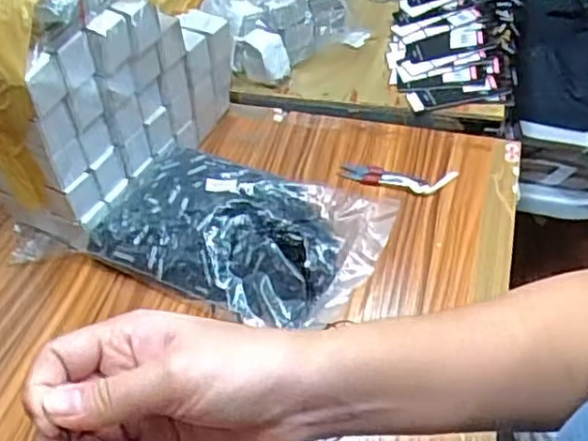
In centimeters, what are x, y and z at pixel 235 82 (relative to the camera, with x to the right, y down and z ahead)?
(-7.7, -18.3, 88.2)

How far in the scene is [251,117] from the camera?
2.826 ft

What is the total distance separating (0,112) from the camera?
0.593m

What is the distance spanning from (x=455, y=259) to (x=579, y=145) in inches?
29.23

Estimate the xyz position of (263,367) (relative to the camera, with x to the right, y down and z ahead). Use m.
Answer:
(-0.012, 0.059, 0.269)

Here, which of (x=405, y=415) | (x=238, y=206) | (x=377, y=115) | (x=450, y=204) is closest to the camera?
(x=405, y=415)

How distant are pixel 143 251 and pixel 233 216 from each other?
0.099 meters

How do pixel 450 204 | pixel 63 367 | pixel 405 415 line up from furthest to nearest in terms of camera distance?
1. pixel 450 204
2. pixel 405 415
3. pixel 63 367

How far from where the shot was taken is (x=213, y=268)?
2.138ft

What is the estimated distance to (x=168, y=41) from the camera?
0.687 metres

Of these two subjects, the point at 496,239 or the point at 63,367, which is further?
the point at 496,239

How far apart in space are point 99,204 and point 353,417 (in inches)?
18.43

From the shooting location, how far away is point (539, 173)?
55.37 inches

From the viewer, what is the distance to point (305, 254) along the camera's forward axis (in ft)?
2.131

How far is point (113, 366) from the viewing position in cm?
27.8

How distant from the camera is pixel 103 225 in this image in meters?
0.680

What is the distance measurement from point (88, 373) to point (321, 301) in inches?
14.21

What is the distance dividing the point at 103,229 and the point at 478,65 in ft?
1.706

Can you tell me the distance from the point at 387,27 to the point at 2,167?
1.881 ft

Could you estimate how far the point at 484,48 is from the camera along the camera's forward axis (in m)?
0.884

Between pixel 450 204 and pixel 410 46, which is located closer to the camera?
pixel 450 204

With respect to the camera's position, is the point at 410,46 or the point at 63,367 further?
the point at 410,46

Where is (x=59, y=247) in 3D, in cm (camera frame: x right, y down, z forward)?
(-25.2, 2.9, 71.2)
